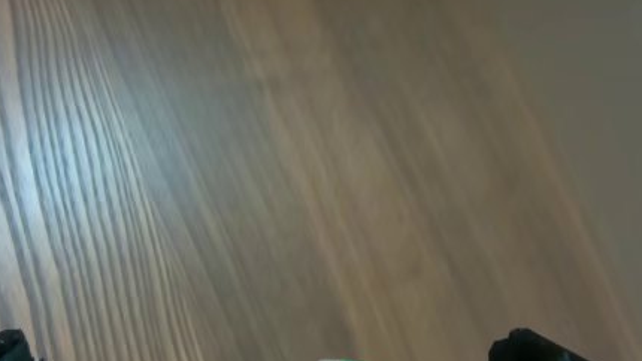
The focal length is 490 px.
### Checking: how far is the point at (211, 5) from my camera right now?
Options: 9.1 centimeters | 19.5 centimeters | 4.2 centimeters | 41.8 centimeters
41.8 centimeters

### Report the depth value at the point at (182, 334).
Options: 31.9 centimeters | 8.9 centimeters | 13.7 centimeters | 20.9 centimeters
31.9 centimeters

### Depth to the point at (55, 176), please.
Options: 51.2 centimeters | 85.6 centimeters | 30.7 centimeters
30.7 centimeters

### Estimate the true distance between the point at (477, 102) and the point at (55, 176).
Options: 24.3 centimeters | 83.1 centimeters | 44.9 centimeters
44.9 centimeters

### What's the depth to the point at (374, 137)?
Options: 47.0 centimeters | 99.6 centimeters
47.0 centimeters

